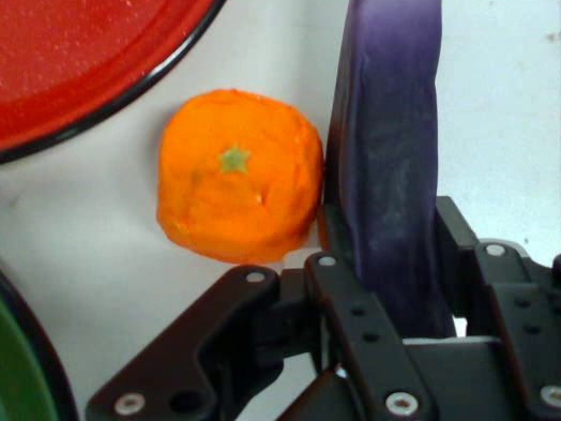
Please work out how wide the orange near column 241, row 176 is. 5.1 centimeters
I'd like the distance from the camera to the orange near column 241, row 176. 19.4 centimeters
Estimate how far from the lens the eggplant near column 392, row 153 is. 18.3 centimeters
